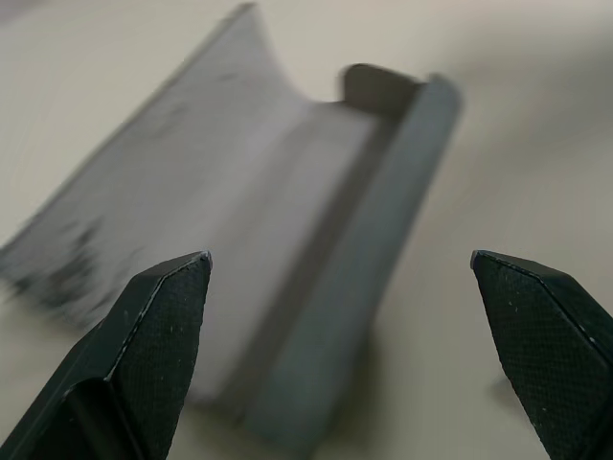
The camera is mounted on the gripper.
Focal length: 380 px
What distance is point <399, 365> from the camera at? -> about 0.12 m
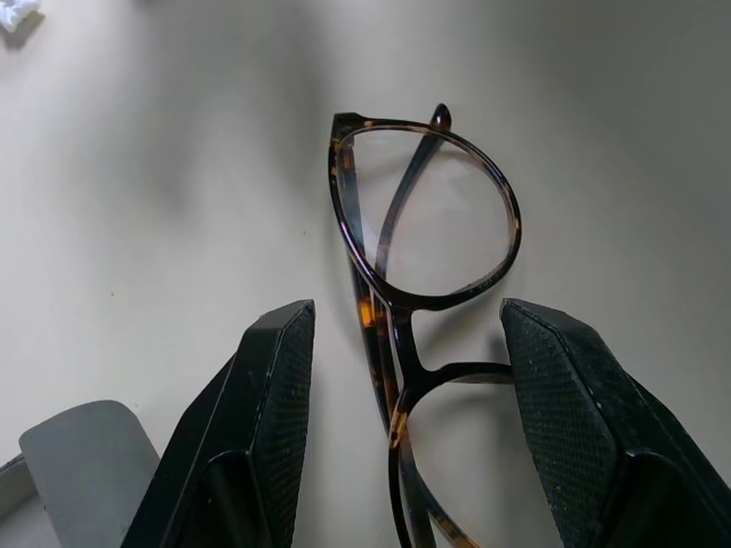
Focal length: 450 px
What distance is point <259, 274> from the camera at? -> about 0.13 m
